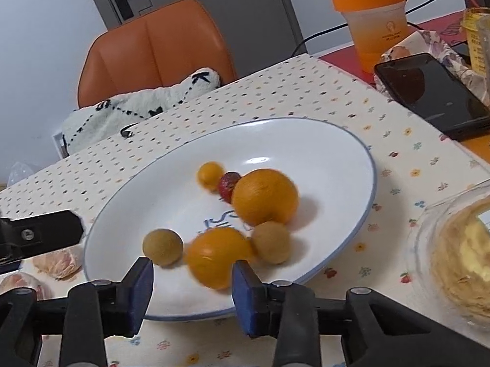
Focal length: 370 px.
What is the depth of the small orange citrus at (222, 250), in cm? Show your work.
Real span ≈ 3.7 cm
Endpoints: (197, 279), (239, 231)
Span in pixels = √((239 - 197)² + (279 - 231)²) = 64 px
Distance = focal length · real span / span in pixels = 370 · 3.7 / 64 = 21.4 cm
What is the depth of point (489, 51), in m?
0.181
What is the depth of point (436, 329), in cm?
6.2
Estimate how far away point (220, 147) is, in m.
0.328
